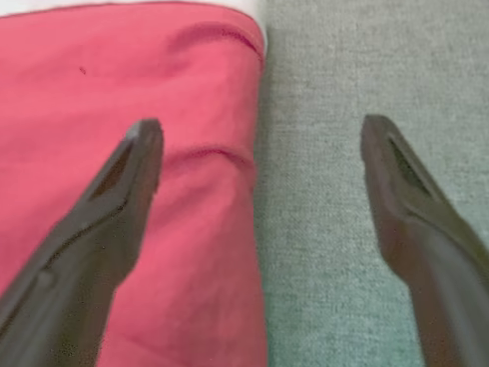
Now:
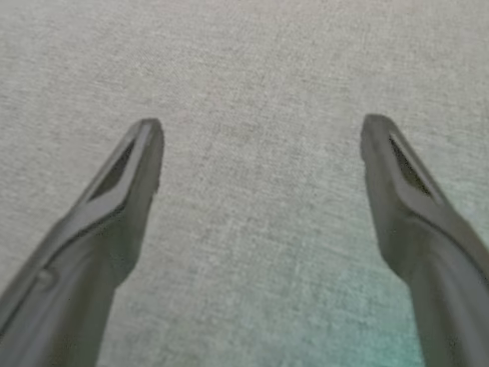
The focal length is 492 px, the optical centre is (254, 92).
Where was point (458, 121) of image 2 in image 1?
[318, 60]
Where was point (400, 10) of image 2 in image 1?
out of view
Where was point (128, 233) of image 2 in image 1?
on the gripper
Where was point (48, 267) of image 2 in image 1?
on the gripper
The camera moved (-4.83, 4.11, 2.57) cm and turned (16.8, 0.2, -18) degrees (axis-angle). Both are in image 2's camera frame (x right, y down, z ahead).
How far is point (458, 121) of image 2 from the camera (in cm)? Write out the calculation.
Same point in image 1: (318, 60)
Lens distortion: small
With the camera's turn undone = (318, 60) rotated by (-16.8, -0.2, 18) degrees = (302, 226)
Shift in x = 302 − 458 = -156 px
Pixels from centre = 302 − 254 = 48 px
Depth = (focal length × move right − pixels from centre × move ahead) / shift = (492 × (-4.83) − 48 × 2.57) / (-156) = (-2376.36 − 123.36) / (-156) = -2499.72 / (-156) = 16.0 cm
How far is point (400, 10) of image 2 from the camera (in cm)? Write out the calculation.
Same point in image 1: out of view, so can't triangulate
Estimated depth ≈ 23.7 cm
